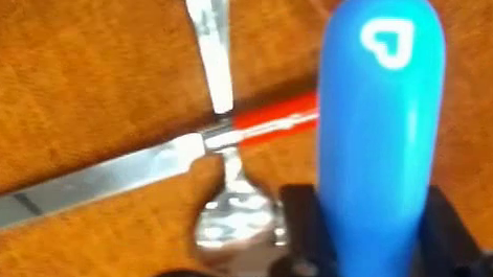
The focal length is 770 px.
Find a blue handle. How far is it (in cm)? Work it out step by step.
Location: (383, 46)
Edges: (318, 157), (430, 169)
Apparent size = √((430 − 318)² + (169 − 157)²) = 113 px
Real size ≈ 2.2 cm
Depth = focal length × real size / apparent size = 770 × 2.2 / 113 = 15.0 cm
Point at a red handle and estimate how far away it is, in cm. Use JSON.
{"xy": [286, 117], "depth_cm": 32.5}
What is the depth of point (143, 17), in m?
0.301
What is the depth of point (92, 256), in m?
0.331
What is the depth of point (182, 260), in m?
0.347
